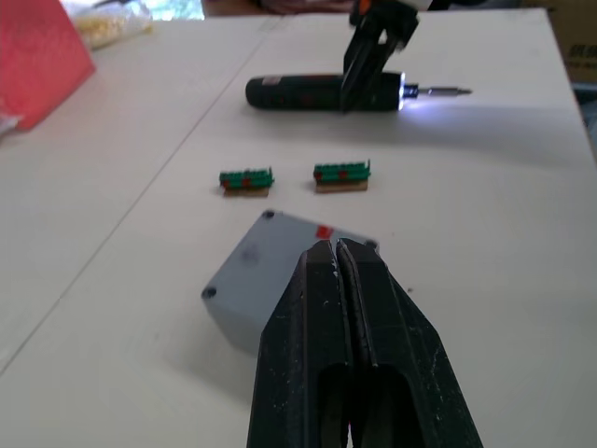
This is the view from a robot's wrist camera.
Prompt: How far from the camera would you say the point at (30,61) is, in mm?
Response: 451 millimetres

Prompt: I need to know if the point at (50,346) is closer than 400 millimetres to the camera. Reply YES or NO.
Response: YES

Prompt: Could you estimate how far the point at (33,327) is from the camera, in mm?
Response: 269 millimetres

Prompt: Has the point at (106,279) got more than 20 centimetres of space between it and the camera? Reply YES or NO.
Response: YES

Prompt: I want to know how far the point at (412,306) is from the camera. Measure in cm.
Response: 6.9 centimetres

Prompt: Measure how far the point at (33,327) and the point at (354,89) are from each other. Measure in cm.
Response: 33.3 centimetres

